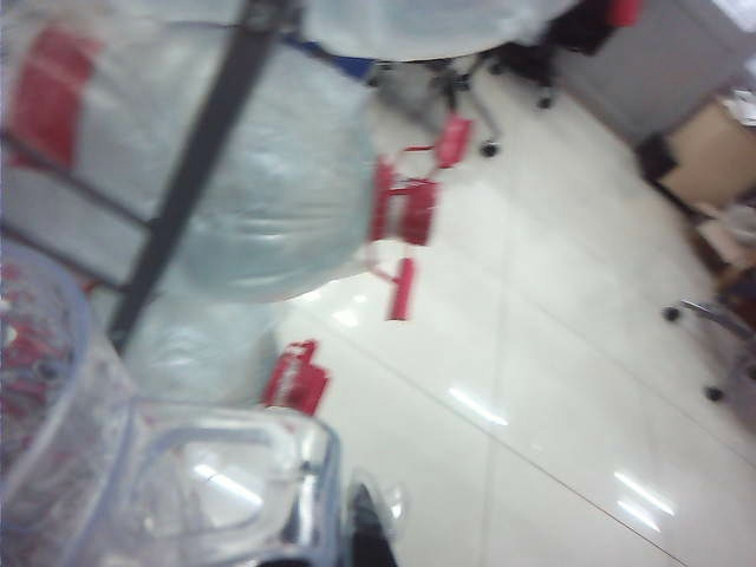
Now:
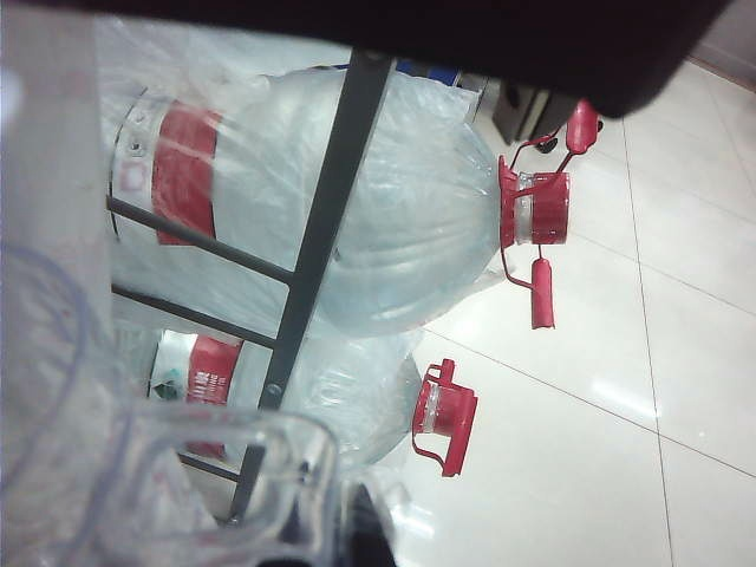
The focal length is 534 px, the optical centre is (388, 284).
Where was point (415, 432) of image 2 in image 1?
[266, 404]
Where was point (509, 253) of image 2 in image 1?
[377, 246]
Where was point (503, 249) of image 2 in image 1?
[372, 242]
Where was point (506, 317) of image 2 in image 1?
[378, 312]
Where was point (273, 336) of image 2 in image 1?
[122, 281]
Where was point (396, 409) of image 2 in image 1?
[248, 378]
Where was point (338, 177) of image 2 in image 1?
[207, 134]
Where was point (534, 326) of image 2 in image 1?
[390, 317]
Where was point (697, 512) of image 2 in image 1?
[514, 512]
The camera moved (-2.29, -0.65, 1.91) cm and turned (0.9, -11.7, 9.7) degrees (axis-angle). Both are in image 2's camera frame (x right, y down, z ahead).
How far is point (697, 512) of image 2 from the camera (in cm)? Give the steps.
In image 1: (514, 512)
Lens distortion: small
Without the rotation = (514, 512) rotated by (-0.9, 11.7, -9.7) degrees = (680, 505)
Parallax in x = 680 - 697 = -17 px
Pixels from centre = 680 - 388 = 292 px
Depth = (focal length × move right - pixels from centre × move ahead) / parallax = (534 × (-2.29) - 292 × 1.91) / (-17) = (-1222.86 - 557.72) / (-17) = -1780.58 / (-17) = 104.7 cm
